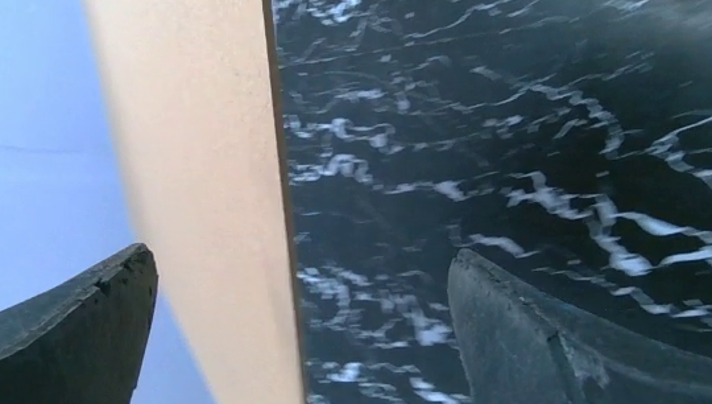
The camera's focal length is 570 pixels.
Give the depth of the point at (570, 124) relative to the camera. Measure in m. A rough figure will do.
0.39 m
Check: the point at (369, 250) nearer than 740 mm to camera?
Yes
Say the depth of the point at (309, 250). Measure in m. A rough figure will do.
0.68 m
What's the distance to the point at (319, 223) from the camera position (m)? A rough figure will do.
0.66 m
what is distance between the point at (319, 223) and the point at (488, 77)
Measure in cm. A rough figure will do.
28 cm
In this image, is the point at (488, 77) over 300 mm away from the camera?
Yes
